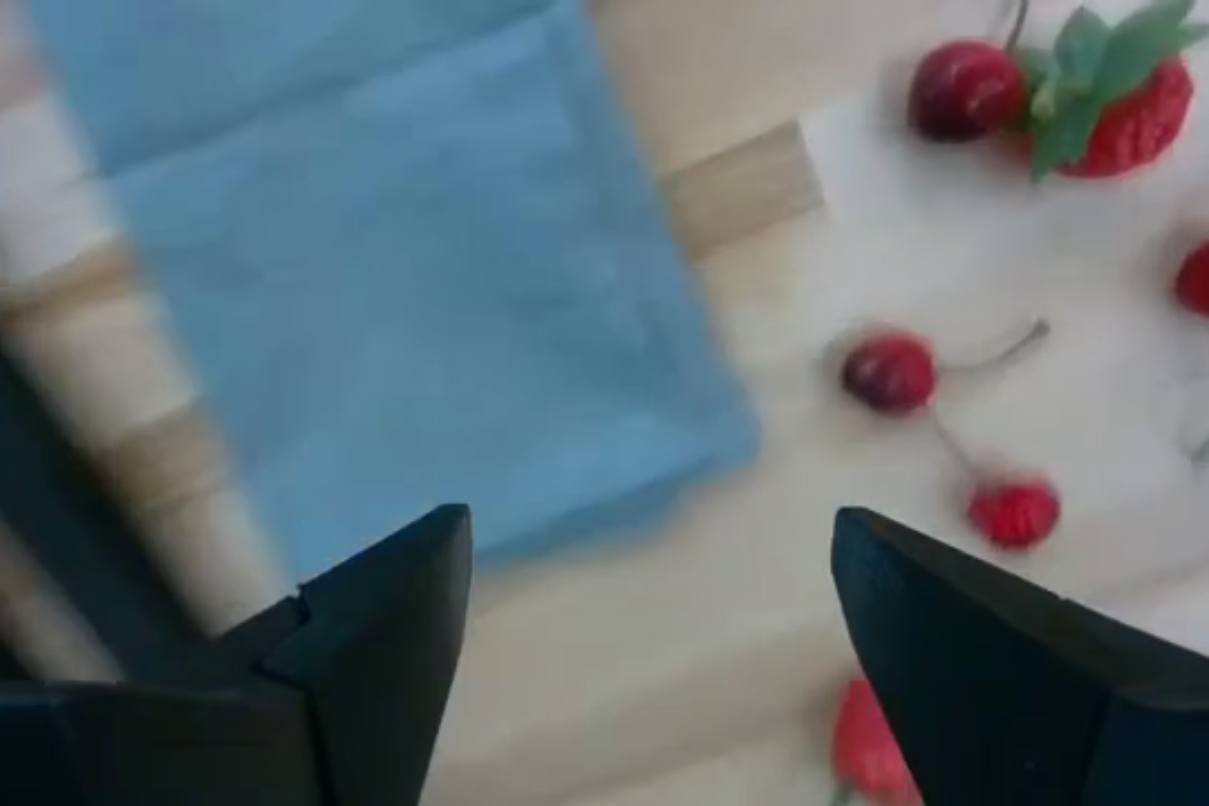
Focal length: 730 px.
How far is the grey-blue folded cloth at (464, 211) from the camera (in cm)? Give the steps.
Actual size: about 12.2 cm
Endpoints: (174, 332), (633, 142)
Apparent size = sqrt((633 - 174)^2 + (332 - 142)^2) = 497 px
Depth = focal length * actual size / apparent size = 730 * 12.2 / 497 = 17.9 cm
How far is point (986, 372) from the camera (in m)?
0.19
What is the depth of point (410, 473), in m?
0.18
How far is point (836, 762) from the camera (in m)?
0.21
